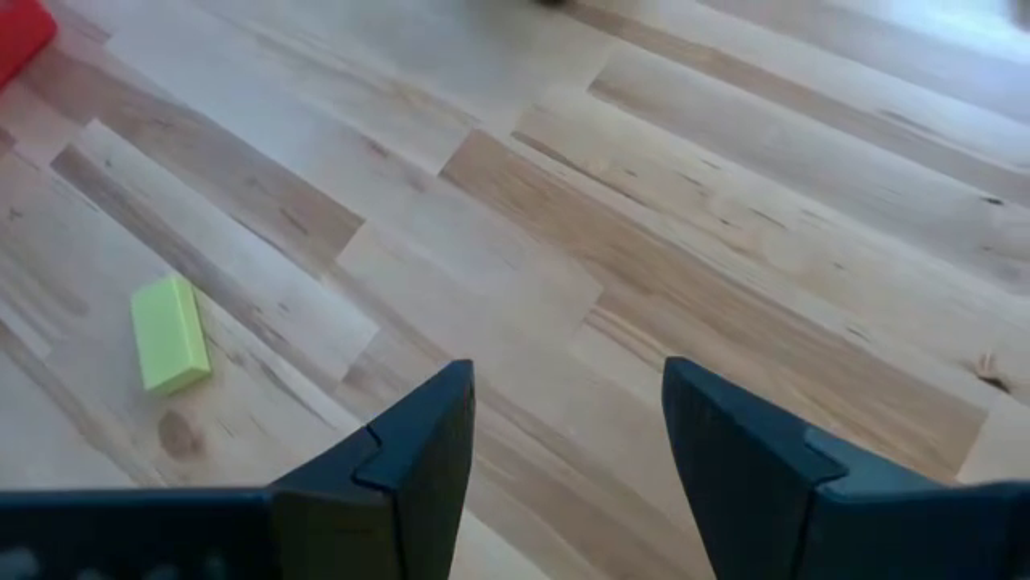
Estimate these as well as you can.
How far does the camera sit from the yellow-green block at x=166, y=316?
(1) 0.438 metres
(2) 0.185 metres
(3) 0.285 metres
3
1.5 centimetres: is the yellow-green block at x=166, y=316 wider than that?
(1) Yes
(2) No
1
